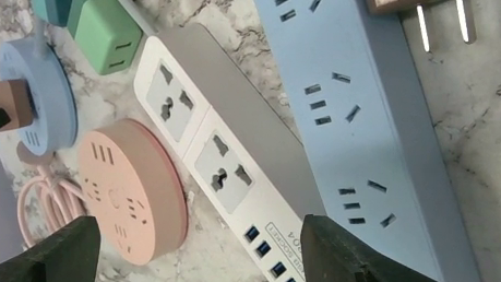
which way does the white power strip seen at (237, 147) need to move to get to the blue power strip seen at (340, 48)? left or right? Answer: right
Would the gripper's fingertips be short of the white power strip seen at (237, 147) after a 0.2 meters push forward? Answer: no
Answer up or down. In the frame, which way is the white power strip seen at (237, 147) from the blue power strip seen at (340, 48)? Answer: down
